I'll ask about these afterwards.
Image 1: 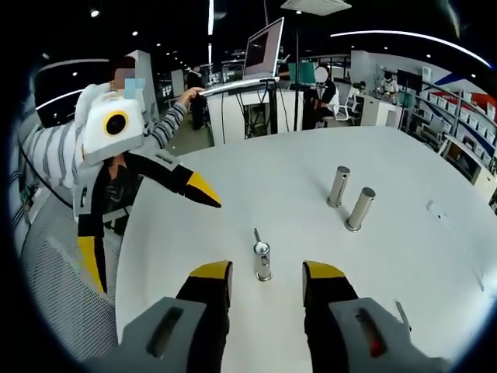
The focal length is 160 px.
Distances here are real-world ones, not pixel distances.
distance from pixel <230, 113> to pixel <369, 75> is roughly 5065 mm
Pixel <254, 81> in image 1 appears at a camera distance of 435 mm.
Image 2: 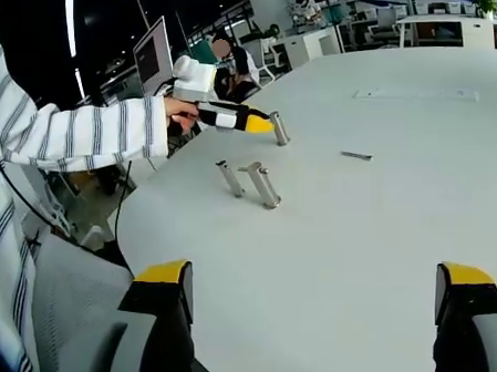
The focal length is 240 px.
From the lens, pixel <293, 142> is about 433 mm away.
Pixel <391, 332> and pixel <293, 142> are 364 mm apart.
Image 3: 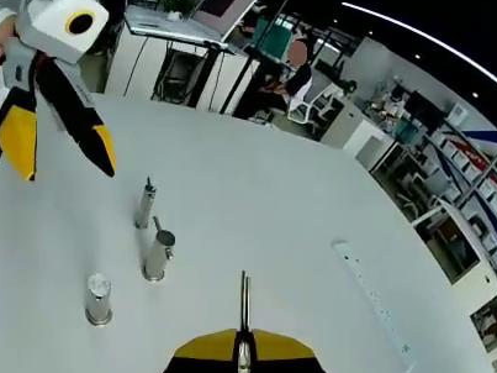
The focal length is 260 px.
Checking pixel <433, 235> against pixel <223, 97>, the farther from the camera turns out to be pixel <433, 235>.
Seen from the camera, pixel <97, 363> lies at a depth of 158 mm.
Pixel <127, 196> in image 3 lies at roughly 327 mm from the camera.
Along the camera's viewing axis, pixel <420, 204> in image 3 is 3980 mm out.
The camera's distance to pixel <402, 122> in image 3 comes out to 3577 mm.
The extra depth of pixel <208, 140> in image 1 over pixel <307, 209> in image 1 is 2395 mm.
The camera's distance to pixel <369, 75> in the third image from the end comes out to 3372 mm.
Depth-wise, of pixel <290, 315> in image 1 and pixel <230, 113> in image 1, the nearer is pixel <290, 315> in image 1.
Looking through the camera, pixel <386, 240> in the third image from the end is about 179 mm away.
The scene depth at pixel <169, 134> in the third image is 504 mm.
